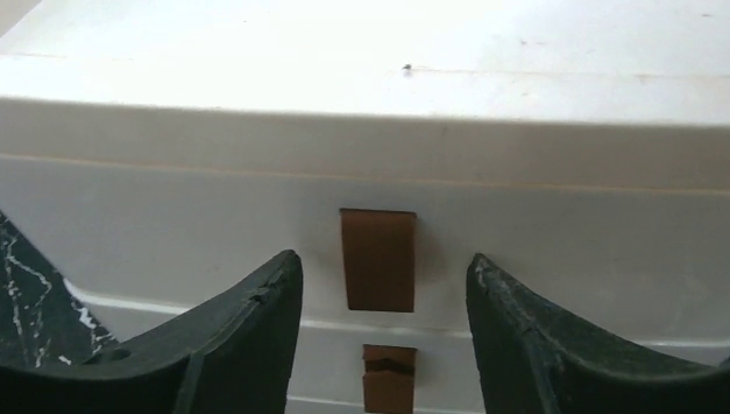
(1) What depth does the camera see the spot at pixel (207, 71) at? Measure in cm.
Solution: 12.6 cm.
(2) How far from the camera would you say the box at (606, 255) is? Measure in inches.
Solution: 5.5 in.
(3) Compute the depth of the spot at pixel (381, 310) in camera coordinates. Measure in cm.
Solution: 16.0 cm.
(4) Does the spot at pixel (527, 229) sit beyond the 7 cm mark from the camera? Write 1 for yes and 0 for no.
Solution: 1
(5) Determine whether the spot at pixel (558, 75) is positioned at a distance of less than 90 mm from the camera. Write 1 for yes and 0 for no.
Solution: 0
